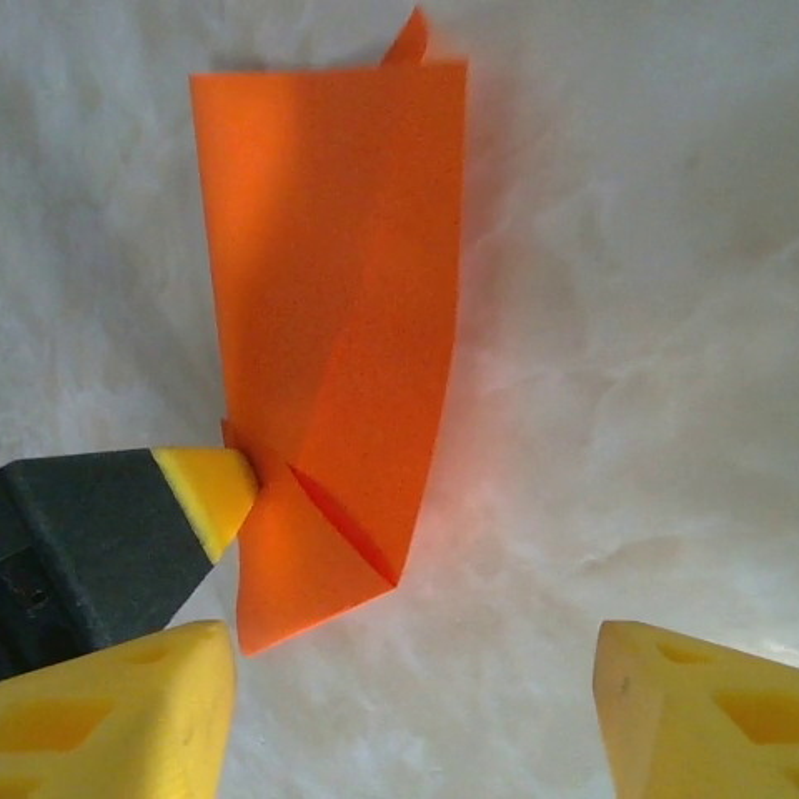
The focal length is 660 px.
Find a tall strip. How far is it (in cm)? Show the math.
Location: (337, 300)
Edge pixels: (328, 71), (375, 599)
Span in the image = √((375 - 328)² + (599 - 71)²) = 530 px
Actual span ≈ 12.6 cm
Distance = focal length · actual span / span in the image = 660 · 12.6 / 530 = 15.7 cm
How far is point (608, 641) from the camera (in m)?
0.087
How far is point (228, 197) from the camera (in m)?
0.174
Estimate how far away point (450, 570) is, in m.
0.157
